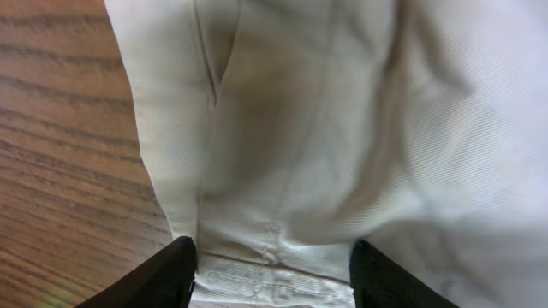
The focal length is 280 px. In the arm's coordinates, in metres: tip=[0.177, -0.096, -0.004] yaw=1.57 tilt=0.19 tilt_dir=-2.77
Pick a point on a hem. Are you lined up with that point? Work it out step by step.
Hem: pixel (274, 274)
Spot straight below the gripper: (273, 249)
Offset right in the image ~ 0.001 m
Offset up in the image ~ -0.010 m
Image right, in the arm's axes = (cos(yaw), sin(yaw)) = (cos(1.57), sin(1.57)) = (0.001, 1.000)
Image up, in the arm's axes = (-sin(yaw), cos(yaw)) = (-1.000, 0.001)
Move = offset right * image right + offset up * image up = 0.001 * (0.001, 1.000) + (-0.010) * (-1.000, 0.001) = (0.010, 0.001) m
New position = tip + move = (0.177, -0.096) + (0.010, 0.001) = (0.187, -0.095) m
Length of the move = sqrt(0.010**2 + 0.001**2) = 0.010 m
Lined up (within 0.02 m)? 0.010 < 0.02, so yes
